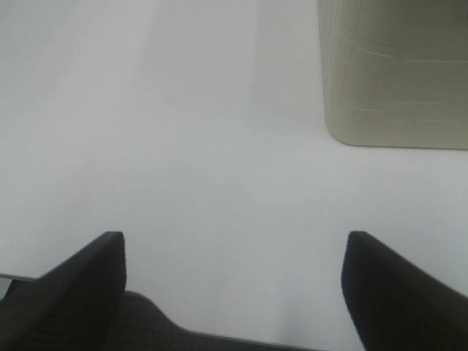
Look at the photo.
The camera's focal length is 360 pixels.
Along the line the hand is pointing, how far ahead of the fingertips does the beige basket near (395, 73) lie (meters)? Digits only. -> 0.201
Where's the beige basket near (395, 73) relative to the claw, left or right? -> right
